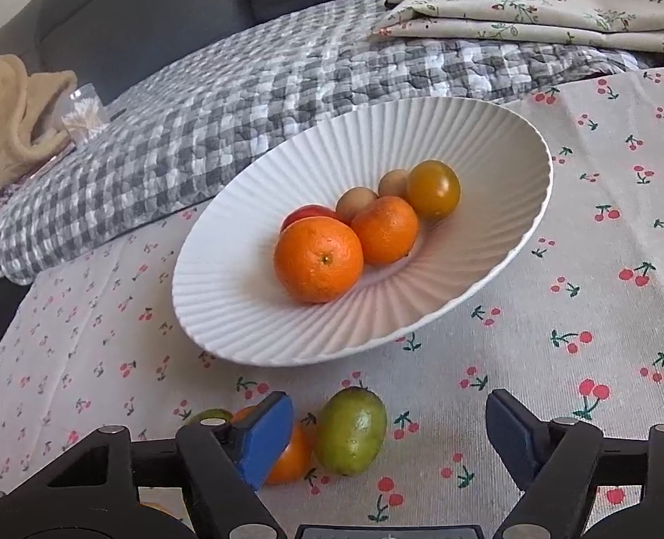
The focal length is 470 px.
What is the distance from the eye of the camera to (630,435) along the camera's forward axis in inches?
5.27

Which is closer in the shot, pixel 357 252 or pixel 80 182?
pixel 357 252

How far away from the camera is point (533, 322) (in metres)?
0.189

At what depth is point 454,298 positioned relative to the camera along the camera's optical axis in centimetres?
16.3

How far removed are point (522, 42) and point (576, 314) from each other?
0.251 m

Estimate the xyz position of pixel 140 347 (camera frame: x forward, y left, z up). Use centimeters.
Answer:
(30.0, 13.3, -5.2)

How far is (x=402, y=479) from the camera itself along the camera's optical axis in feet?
0.537

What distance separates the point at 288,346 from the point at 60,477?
125mm

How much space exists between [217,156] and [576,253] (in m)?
0.305

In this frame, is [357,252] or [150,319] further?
[150,319]

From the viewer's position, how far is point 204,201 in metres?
0.405

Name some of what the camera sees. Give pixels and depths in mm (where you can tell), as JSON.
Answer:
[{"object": "plate", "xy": [452, 149], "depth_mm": 267}, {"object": "orange tomato", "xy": [290, 458]}]

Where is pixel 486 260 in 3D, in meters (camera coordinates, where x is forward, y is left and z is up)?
(0.178, -0.061, 0.004)

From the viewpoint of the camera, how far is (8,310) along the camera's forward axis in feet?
1.879

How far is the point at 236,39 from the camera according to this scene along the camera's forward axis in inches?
29.14

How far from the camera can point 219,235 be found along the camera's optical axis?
0.947 ft

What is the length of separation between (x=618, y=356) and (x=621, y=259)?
5.5 cm
